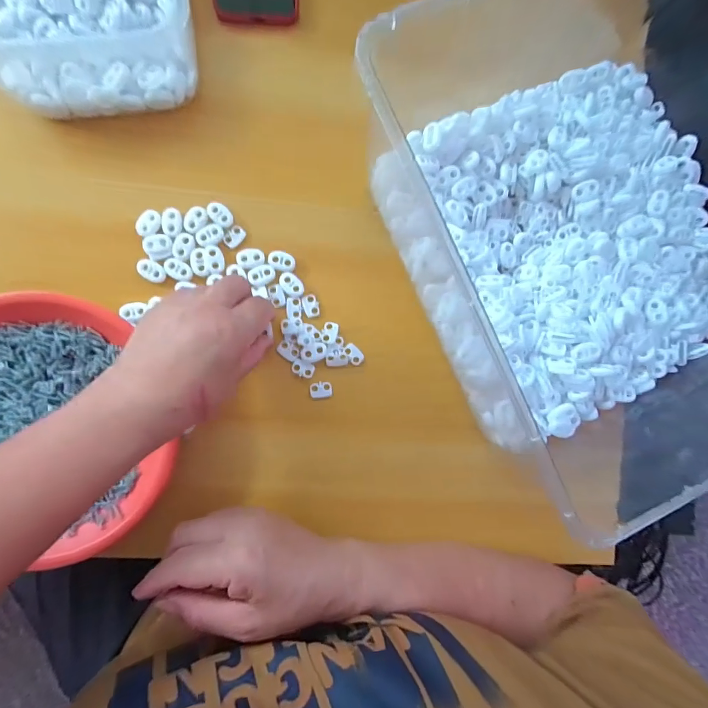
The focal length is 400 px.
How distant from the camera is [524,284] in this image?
327 mm

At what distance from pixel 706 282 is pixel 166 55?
485 mm

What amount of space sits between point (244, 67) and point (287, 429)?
317 mm

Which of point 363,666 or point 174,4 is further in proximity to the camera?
point 174,4

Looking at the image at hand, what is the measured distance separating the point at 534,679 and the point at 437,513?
11.2cm

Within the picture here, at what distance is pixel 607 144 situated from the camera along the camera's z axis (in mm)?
336

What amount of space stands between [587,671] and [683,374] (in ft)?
0.80

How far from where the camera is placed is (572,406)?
0.32 metres

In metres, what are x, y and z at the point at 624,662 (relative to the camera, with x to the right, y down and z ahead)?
(0.167, 0.191, 0.248)

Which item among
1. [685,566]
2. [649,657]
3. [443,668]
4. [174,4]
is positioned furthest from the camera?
[685,566]

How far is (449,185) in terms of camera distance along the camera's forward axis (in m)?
0.33

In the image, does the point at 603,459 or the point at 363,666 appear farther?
the point at 603,459

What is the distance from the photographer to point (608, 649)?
0.844 ft

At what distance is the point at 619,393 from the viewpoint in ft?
1.06

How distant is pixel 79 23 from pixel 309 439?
36.0cm

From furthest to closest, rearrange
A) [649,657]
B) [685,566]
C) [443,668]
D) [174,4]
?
[685,566] → [174,4] → [649,657] → [443,668]

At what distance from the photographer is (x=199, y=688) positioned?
227 mm

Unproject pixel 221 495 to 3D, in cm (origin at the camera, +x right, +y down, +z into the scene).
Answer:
(-10.8, 11.5, 32.5)

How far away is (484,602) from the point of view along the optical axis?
0.29 meters

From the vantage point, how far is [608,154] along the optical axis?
1.100 ft

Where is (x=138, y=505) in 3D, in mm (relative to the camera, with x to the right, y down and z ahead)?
(-161, 113, 299)

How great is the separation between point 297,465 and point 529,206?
0.30 meters

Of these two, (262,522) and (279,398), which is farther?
(279,398)
